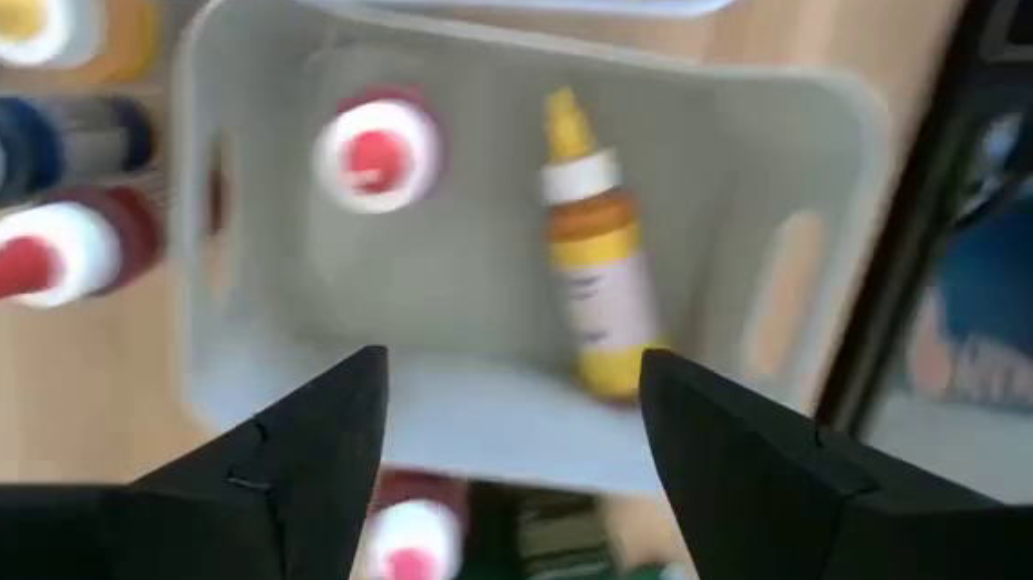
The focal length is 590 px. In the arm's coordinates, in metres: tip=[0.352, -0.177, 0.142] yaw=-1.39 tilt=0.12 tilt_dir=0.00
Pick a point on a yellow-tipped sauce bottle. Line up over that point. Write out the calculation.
Yellow-tipped sauce bottle: pixel (591, 231)
Spot straight below the gripper: (475, 238)
Gap right in the image ≈ 0.040 m
Gap up in the image ≈ 0.009 m
Image right, in the arm's axes = (cos(yaw), sin(yaw)) = (cos(-1.39), sin(-1.39)) = (0.180, -0.984)
Image up, in the arm's axes = (-sin(yaw), cos(yaw)) = (0.984, 0.180)
Move = gap right × image right + gap up × image up = 0.040 × (0.180, -0.984) + 0.009 × (0.984, 0.180) = (0.016, -0.038) m
Goal = tip + move = (0.352, -0.177) + (0.016, -0.038) = (0.368, -0.215) m
Distance to move = √(0.016² + (-0.038)²) = 0.041 m
Lined up already (within 0.02 m)? 0.041 ≥ 0.02, so no
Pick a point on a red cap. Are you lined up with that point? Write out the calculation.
Red cap: pixel (11, 270)
Spot straight below the gripper: (475, 238)
Gap right in the image ≈ -0.121 m
Gap up in the image ≈ 0.011 m, after correcting for the viewing angle (in raw pixels, the point is below the landing spot)
Image right, in the arm's axes = (cos(yaw), sin(yaw)) = (cos(-1.39), sin(-1.39)) = (0.180, -0.984)
Image up, in the arm's axes = (-sin(yaw), cos(yaw)) = (0.984, 0.180)
Move = gap right × image right + gap up × image up = -0.121 × (0.180, -0.984) + 0.011 × (0.984, 0.180) = (-0.011, 0.121) m
Goal = tip + move = (0.352, -0.177) + (-0.011, 0.121) = (0.341, -0.056) m
Distance to move = √((-0.011)² + 0.121²) = 0.121 m
Lined up (within 0.02 m)? 0.121 ≥ 0.02, so no
